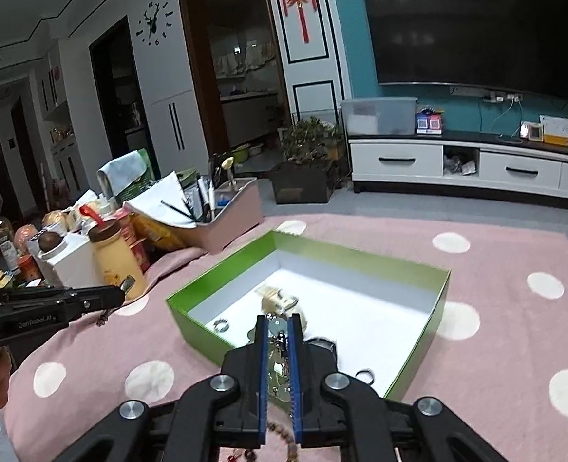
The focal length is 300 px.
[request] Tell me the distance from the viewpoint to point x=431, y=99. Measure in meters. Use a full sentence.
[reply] The range from the camera to point x=431, y=99 is 1.74 meters.
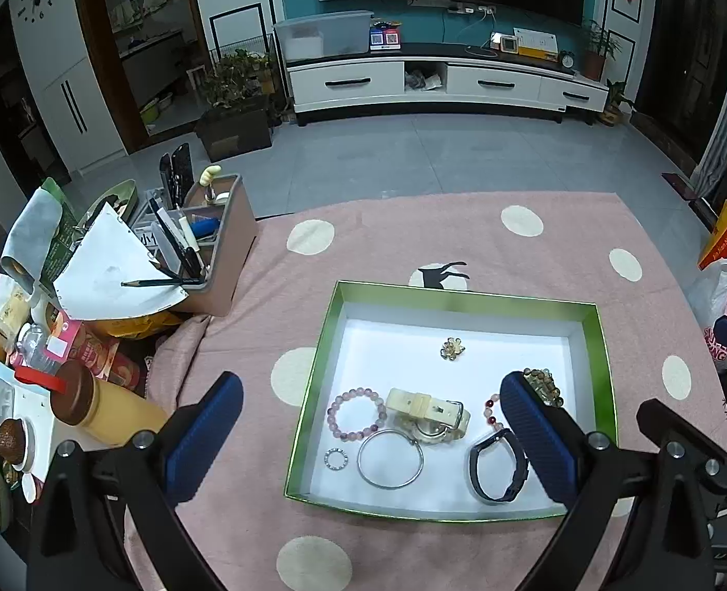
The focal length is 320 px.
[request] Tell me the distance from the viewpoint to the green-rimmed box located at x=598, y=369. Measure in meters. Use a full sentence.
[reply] The range from the camera to the green-rimmed box located at x=598, y=369 is 0.25 meters.
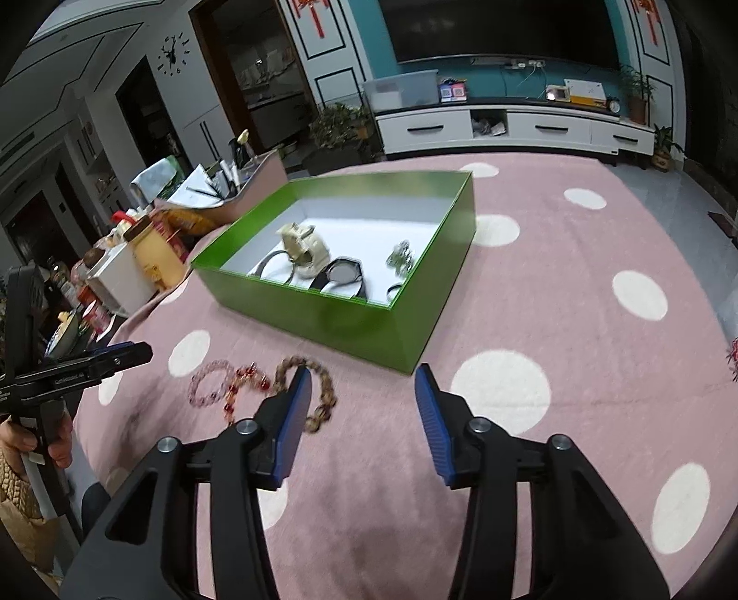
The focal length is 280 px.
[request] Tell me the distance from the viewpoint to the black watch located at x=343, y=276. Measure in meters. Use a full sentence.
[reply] The range from the camera to the black watch located at x=343, y=276 is 0.29 meters.
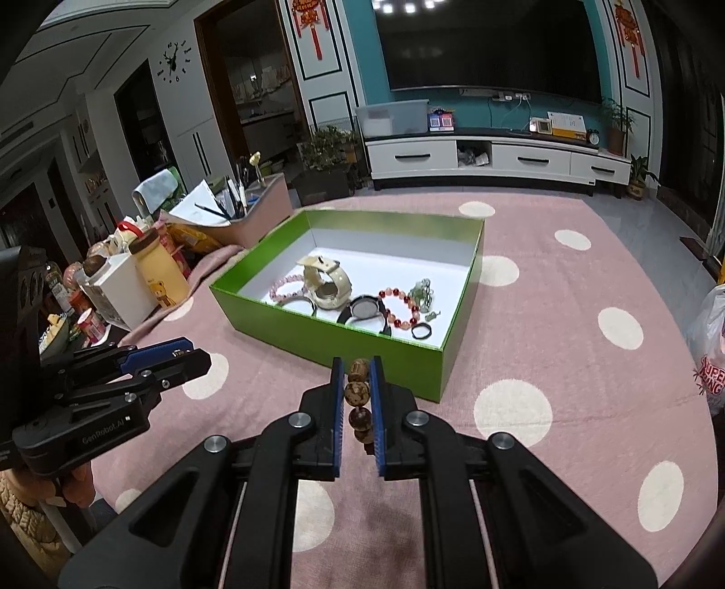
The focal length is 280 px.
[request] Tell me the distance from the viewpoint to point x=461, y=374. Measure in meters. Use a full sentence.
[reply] The range from the camera to point x=461, y=374 is 0.24 meters.
